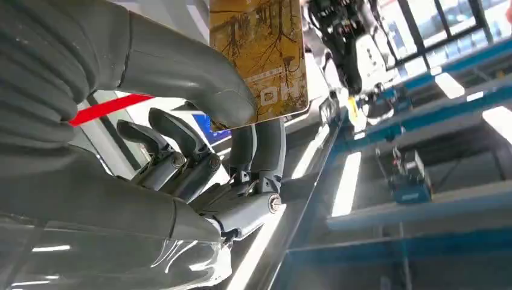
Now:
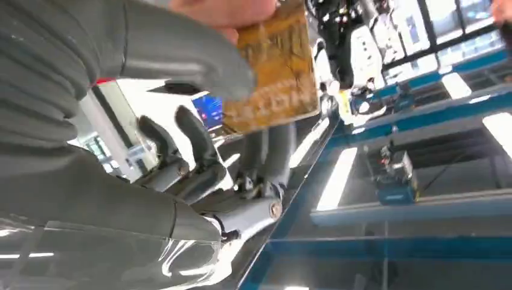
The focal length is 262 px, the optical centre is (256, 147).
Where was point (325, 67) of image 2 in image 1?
[334, 75]
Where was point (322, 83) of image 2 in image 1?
[332, 91]
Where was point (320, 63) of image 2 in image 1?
[329, 72]
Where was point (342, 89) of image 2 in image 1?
[350, 95]
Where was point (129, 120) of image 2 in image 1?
hidden
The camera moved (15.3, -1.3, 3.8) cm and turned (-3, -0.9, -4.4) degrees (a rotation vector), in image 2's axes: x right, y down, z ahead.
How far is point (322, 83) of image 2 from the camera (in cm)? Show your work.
Same point in image 1: (332, 91)
Lens distortion: small
With the camera's turn undone = (332, 91) rotated by (3, 0.9, 4.4) degrees = (342, 82)
Shift in x = 342 - 322 = 20 px
Pixels from centre = 342 - 256 = 86 px
Depth = (focal length · move right - pixels from centre · move ahead) / shift = (262 · 15.3 - 86 · 3.8) / 20 = (4008.6 - 326.8) / 20 = 3681.8 / 20 = 184.1 cm
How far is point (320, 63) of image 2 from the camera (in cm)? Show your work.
Same point in image 1: (329, 72)
Lens distortion: small
With the camera's turn undone = (329, 72) rotated by (3, 0.9, 4.4) degrees = (341, 63)
Shift in x = 341 - 320 = 21 px
Pixels from centre = 341 - 256 = 85 px
Depth = (focal length · move right - pixels from centre · move ahead) / shift = (262 · 15.3 - 85 · 3.8) / 21 = (4008.6 - 323) / 21 = 3685.6 / 21 = 175.5 cm
